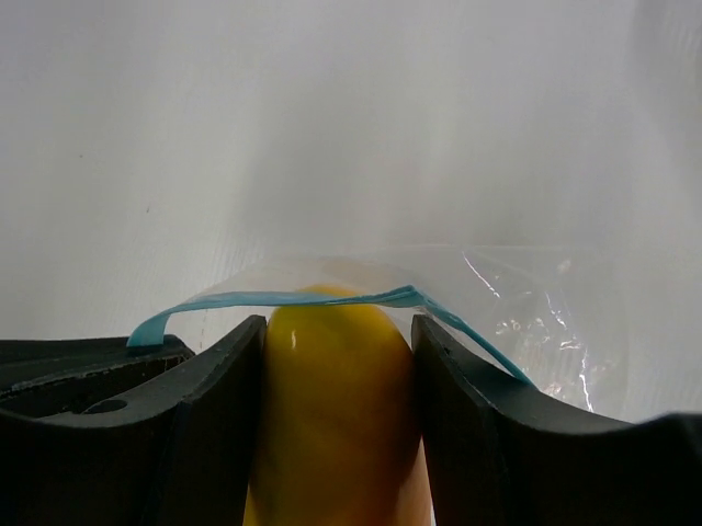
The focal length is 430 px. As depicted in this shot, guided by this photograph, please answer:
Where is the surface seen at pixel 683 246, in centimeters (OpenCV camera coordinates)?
(20.9, -1.3, 26.6)

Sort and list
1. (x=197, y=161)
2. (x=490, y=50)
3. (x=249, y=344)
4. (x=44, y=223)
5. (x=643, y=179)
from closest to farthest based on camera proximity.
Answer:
(x=249, y=344) → (x=643, y=179) → (x=490, y=50) → (x=197, y=161) → (x=44, y=223)

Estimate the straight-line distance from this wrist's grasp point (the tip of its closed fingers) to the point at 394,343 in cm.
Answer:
2.9

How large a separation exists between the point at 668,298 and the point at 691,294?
13 millimetres

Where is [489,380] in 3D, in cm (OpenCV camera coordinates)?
(2.9, 2.4, 9.0)

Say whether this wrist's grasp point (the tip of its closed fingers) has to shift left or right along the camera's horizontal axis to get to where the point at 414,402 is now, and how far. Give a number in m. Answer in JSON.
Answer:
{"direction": "right", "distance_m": 0.022}

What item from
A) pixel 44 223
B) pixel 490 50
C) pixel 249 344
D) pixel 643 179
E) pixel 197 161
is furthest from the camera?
pixel 44 223

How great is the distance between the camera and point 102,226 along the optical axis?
36.1cm

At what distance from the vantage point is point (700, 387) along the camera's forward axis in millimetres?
259

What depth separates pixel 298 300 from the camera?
130 mm

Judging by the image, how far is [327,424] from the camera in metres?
0.113

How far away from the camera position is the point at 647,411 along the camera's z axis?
10.39 inches

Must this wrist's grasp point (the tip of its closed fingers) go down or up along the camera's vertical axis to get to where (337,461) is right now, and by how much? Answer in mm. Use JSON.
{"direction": "down", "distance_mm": 31}

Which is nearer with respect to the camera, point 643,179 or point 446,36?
point 643,179

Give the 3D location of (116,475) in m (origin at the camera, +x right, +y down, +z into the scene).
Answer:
(-0.029, 0.026, 0.054)

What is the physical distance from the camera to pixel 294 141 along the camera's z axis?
1.078 feet

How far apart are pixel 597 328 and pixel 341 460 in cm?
22.8

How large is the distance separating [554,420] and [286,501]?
77 millimetres

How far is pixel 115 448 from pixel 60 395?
0.305 ft

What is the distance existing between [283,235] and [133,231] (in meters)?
0.133

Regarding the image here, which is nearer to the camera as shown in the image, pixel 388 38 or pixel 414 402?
pixel 414 402

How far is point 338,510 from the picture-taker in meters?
0.112

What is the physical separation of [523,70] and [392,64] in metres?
0.093

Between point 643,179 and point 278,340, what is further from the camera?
point 643,179

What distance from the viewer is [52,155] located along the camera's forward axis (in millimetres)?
378

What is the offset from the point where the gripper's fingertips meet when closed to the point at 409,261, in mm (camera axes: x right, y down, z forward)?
(45, -24, 154)

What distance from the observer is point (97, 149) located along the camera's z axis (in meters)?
0.368
